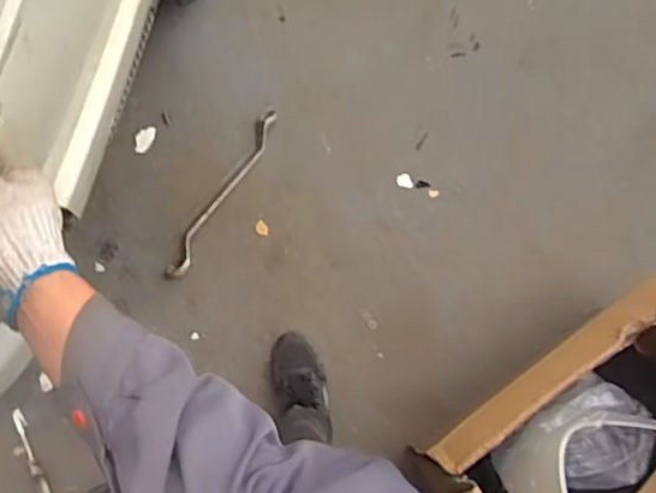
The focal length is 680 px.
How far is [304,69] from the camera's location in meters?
1.462

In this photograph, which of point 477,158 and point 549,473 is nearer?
point 549,473

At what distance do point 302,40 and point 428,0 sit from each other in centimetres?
30.2

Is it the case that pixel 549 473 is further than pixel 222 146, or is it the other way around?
pixel 222 146

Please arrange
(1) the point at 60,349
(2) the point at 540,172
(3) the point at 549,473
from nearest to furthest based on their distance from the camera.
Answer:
(1) the point at 60,349, (3) the point at 549,473, (2) the point at 540,172

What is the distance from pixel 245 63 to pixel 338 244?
1.390 ft

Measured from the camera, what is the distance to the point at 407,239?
1.470 meters

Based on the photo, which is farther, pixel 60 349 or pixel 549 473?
pixel 549 473

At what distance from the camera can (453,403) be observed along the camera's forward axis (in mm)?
1439

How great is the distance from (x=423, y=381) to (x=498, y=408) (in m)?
0.262

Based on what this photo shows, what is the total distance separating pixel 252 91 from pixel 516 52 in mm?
622

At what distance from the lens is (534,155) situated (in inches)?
66.59

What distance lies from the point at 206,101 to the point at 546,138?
0.821 metres

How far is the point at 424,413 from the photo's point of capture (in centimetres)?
142.4

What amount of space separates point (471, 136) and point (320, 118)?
0.335 metres

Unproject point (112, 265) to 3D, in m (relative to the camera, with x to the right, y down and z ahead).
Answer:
(-0.429, 0.037, 1.339)

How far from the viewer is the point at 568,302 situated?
4.936ft

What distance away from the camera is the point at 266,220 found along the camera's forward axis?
1.405m

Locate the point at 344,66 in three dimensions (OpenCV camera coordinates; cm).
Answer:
(3.4, -38.6, 148.9)

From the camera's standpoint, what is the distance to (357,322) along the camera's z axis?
1403 mm

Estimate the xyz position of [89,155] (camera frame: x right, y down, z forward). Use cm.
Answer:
(-27.3, -10.4, 77.5)

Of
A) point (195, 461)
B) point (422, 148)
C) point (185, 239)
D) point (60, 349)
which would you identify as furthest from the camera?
point (422, 148)

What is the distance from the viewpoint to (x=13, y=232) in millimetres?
436
